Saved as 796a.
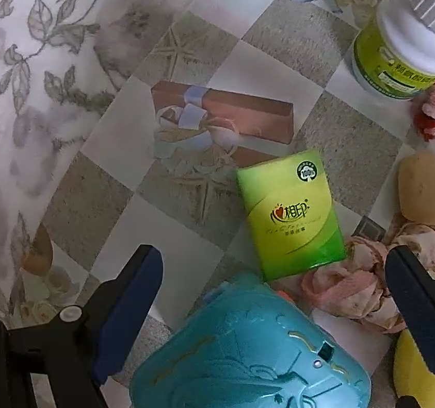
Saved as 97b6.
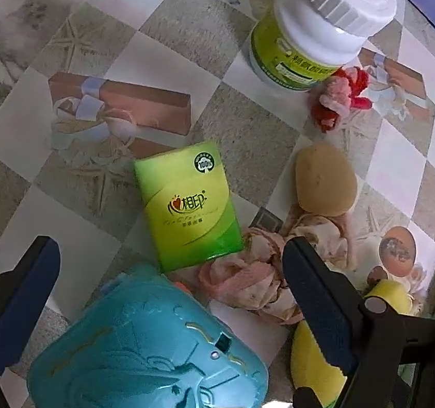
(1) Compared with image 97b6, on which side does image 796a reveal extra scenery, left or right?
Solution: Left
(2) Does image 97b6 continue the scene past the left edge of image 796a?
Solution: No
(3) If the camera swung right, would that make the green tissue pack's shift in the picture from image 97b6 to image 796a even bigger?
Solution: No
